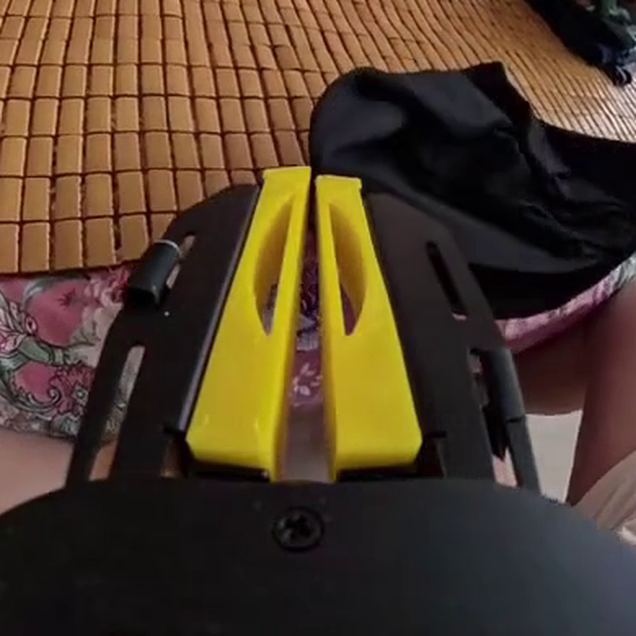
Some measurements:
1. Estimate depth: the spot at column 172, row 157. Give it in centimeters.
About 50.9 centimeters from the camera.
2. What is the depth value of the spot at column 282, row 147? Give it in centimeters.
That's 57.0 centimeters.
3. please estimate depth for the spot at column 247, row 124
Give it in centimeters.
Close to 56.0 centimeters.
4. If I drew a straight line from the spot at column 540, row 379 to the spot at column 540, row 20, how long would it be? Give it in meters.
My estimate is 0.929 meters.
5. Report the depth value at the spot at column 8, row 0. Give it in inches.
That's 19.1 inches.
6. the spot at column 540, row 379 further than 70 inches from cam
no
